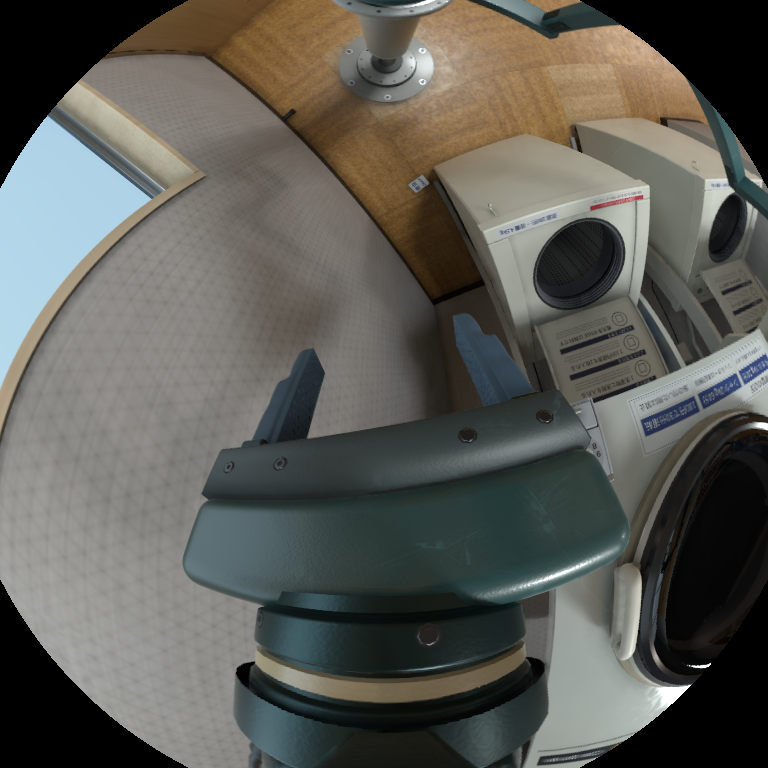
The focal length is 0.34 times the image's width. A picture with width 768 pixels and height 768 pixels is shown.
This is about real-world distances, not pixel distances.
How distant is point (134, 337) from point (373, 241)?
1.047 meters

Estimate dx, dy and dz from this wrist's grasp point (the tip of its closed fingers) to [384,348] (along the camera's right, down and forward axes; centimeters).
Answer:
(0.1, -8.9, 66.0)

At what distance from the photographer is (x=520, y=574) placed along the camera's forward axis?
0.031 metres

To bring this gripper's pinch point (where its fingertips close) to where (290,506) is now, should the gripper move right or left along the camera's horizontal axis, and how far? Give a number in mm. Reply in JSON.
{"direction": "left", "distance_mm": 23}

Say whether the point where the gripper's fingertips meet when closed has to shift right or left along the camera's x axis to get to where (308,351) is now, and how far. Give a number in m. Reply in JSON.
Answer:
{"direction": "left", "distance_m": 0.045}

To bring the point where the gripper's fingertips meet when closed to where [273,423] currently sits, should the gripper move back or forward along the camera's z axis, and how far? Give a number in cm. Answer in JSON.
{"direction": "back", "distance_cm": 5.0}

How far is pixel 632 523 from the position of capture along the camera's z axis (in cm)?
19.0

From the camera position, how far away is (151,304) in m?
0.239

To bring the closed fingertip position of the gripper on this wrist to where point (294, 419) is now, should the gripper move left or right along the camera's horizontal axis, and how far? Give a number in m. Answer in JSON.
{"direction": "left", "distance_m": 0.041}

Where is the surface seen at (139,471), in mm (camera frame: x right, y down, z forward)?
(-274, 98, 187)

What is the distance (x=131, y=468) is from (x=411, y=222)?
4.773 feet

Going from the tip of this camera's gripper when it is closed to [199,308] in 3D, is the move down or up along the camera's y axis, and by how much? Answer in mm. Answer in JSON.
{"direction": "up", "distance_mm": 91}

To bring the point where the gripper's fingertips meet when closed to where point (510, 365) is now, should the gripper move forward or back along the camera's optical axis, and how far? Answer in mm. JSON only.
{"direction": "back", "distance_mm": 58}

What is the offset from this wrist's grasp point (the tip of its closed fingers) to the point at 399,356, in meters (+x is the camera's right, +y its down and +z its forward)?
(0.053, -0.072, 0.744)

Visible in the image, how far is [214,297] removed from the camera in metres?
0.337

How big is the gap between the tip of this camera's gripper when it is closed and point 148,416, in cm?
29.3

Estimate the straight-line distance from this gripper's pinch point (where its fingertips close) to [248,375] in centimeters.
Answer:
30.3

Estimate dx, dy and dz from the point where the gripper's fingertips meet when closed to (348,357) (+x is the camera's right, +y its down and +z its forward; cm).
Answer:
(-8.7, -4.2, 47.3)

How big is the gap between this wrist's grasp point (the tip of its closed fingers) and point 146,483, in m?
0.303

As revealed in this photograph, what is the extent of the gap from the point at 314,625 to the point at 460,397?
128.3cm
